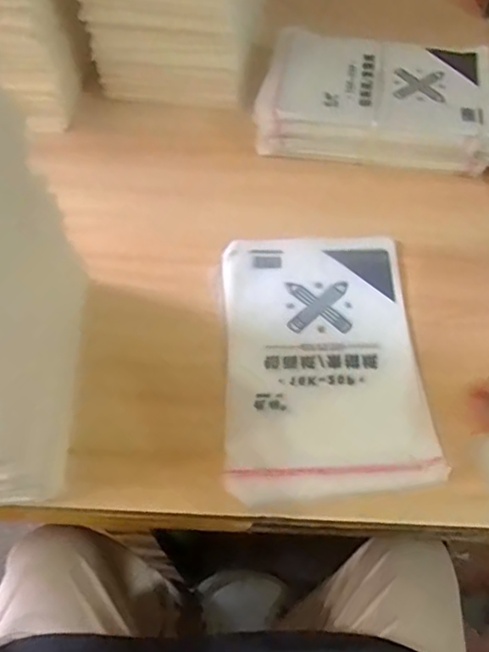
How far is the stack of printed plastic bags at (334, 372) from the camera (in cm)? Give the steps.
Endpoints: (336, 238), (334, 495)
Actual size ≈ 28.7 cm
Apparent size = √((336 - 334)² + (495 - 238)²) = 257 px
Focal length ≈ 580 px
Depth = focal length · actual size / apparent size = 580 · 28.7 / 257 = 64.8 cm
